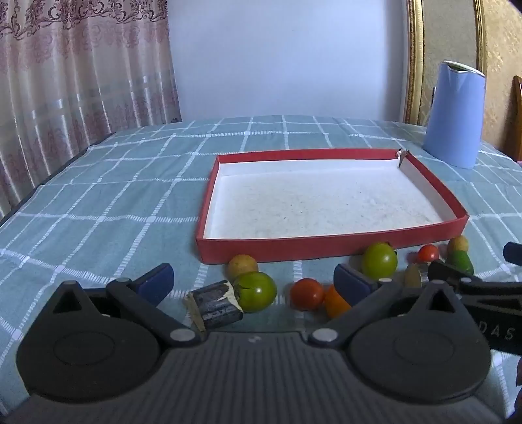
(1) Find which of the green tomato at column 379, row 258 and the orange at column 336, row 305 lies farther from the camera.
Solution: The green tomato.
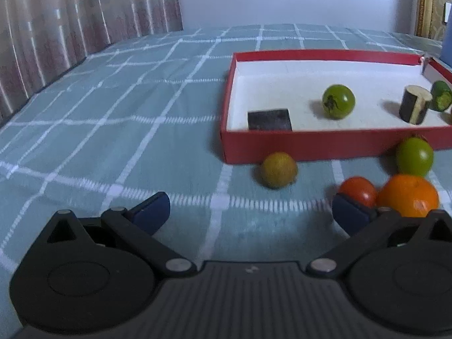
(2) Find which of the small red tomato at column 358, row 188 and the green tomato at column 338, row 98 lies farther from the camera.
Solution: The green tomato.
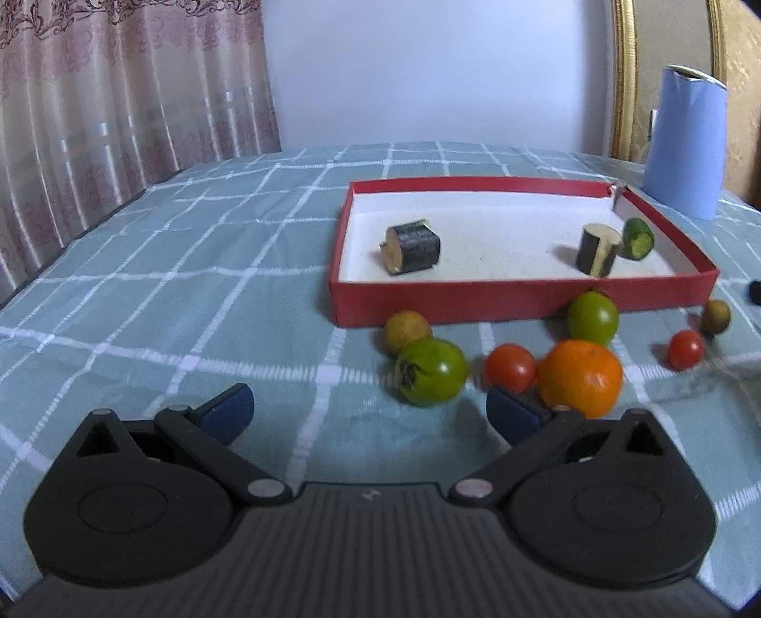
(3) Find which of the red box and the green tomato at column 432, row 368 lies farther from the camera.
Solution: The red box.
